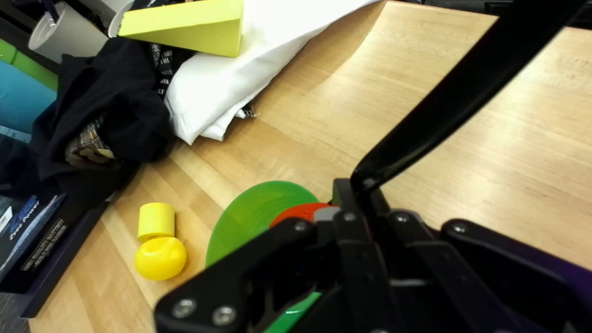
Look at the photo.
Input: Depth reading at the surface at [476, 294] (millimeters)? Return JSON.
Output: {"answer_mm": 80}
Input: Compute the depth of the surface at [309, 25] in camera coordinates. (Unit: millimeters) Return JSON.
Output: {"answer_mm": 375}
Input: Camera distance of the surface at [255, 13] (millimeters)? Return JSON.
Output: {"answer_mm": 443}
Input: Work out how far the surface at [390, 302] is from the camera's viewpoint. (Unit: millimeters) Return JSON.
Output: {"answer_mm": 76}
Input: The surface at [376, 209] or the surface at [484, 236]: which one is nearer the camera? Return JSON.
Output: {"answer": "surface at [484, 236]"}
Input: Please tell me the depth of the surface at [344, 151] as seen from the camera. (Unit: millimeters) Return JSON.
Output: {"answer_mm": 319}
Input: Determine the distance from the surface at [376, 209] to the surface at [484, 236]. (Unit: millimeters) Return JSON.
Output: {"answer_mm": 40}
Input: What is the true 3D distance from the surface at [344, 151] to the surface at [255, 13] (millimeters)? Return JSON.
Output: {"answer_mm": 244}
